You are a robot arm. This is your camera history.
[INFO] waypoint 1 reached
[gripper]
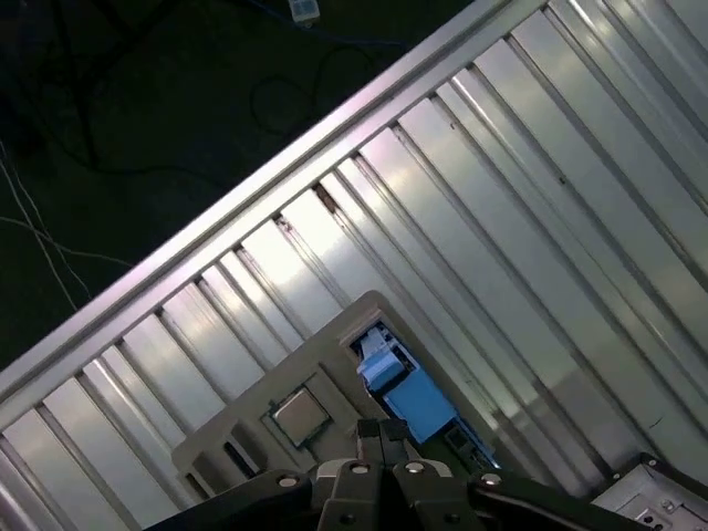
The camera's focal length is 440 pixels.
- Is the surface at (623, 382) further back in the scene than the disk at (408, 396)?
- yes
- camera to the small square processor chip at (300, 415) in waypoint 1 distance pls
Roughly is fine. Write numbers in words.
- thirty-three centimetres
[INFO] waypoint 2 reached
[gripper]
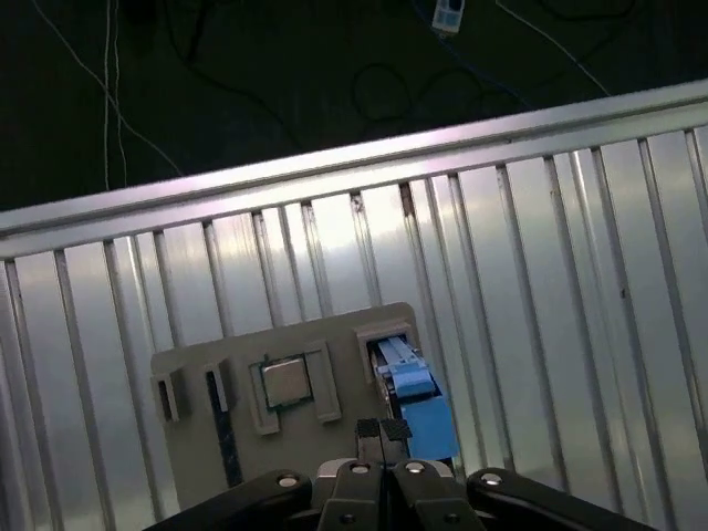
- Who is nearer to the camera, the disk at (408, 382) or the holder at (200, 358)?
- the disk
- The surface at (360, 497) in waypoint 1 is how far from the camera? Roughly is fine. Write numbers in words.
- ten centimetres
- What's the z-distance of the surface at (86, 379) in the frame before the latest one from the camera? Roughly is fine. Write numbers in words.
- thirty-five centimetres
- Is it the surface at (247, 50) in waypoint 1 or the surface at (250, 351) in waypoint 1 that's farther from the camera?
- the surface at (247, 50) in waypoint 1
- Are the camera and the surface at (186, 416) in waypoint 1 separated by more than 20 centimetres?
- yes
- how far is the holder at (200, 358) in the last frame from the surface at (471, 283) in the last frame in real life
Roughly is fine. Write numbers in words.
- twenty-two centimetres
